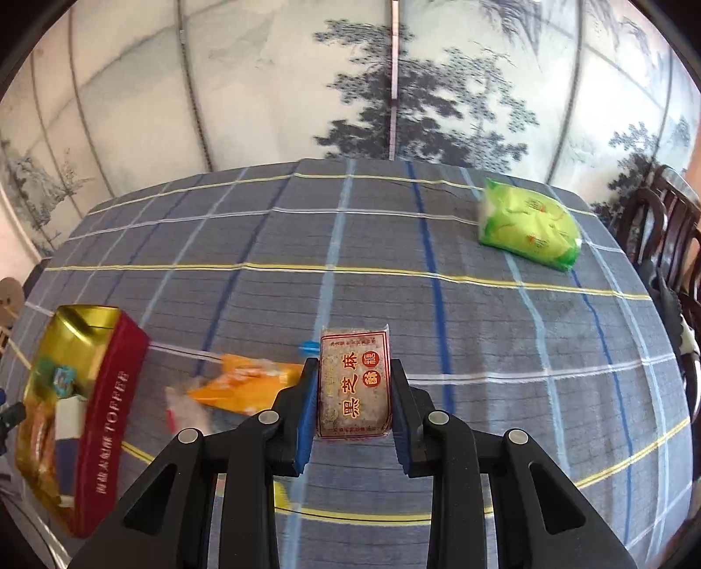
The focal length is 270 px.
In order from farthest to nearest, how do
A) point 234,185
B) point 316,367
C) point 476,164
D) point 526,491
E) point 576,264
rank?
1. point 476,164
2. point 234,185
3. point 576,264
4. point 316,367
5. point 526,491

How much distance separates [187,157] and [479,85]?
0.773m

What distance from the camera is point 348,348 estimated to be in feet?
0.372

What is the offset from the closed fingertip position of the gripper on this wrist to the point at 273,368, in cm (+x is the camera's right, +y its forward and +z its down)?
(-5.6, 5.0, 1.4)

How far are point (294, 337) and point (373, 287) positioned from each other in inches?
3.45

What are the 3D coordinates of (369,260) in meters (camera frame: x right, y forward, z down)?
(0.018, 0.278, -0.037)

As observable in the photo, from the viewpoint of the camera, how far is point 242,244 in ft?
0.996

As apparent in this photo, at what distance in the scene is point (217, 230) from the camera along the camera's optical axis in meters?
0.327

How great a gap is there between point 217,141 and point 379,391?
73.3 centimetres

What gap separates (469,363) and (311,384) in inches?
6.10

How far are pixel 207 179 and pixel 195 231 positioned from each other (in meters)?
0.192

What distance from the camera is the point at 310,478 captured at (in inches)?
5.94

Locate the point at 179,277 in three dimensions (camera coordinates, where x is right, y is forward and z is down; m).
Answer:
(-0.205, 0.274, -0.022)

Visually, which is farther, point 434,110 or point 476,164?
point 476,164

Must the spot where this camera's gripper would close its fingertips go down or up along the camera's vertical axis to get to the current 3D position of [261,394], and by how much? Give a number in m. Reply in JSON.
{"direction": "down", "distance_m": 0.028}

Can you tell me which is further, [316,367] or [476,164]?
[476,164]

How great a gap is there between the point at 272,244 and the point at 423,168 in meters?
0.302

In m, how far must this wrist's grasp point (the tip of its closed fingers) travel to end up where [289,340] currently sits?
0.106

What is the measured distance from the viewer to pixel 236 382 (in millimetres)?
160

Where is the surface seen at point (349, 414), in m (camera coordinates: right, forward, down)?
(-0.001, 0.097, 0.046)

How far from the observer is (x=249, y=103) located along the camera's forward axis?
1.575ft

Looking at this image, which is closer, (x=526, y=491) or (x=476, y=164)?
(x=526, y=491)

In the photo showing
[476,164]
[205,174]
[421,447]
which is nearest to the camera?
[421,447]

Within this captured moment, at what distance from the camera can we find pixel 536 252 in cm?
26.1

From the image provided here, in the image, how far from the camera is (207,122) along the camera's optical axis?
0.511 m

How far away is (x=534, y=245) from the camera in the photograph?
0.836 feet

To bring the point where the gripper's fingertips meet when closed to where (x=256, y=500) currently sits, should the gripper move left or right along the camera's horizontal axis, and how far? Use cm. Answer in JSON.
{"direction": "left", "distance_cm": 2.3}
